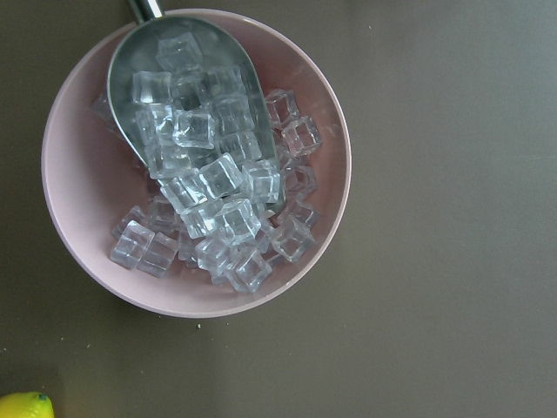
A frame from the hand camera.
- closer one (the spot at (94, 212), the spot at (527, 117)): the spot at (94, 212)
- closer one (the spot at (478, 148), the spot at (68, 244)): the spot at (68, 244)
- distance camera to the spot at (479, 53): 0.363 m
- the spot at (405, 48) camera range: 0.361 m
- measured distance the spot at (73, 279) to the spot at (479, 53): 0.415 m
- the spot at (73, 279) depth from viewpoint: 0.354 m
